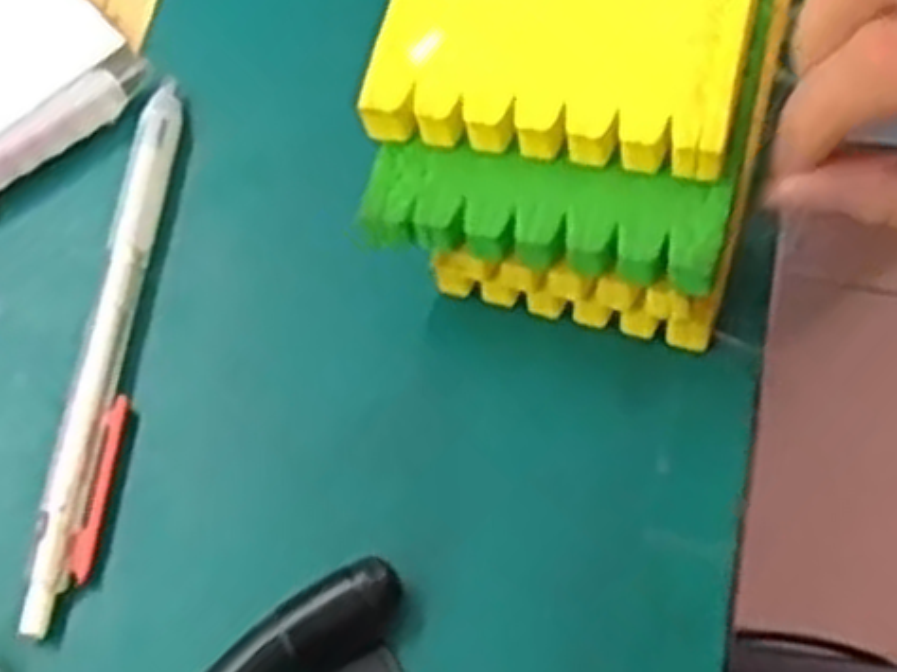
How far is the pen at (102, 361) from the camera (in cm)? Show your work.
Opposite edges: (161, 83), (42, 642)
True size across the line of sight: about 13.5 cm
Size in the image = sqrt((161 - 42)^2 + (642 - 83)^2) = 572 px
Focal length: about 1400 px
Distance from the camera = focal length * true size / size in the image = 1400 * 13.5 / 572 = 33.0 cm
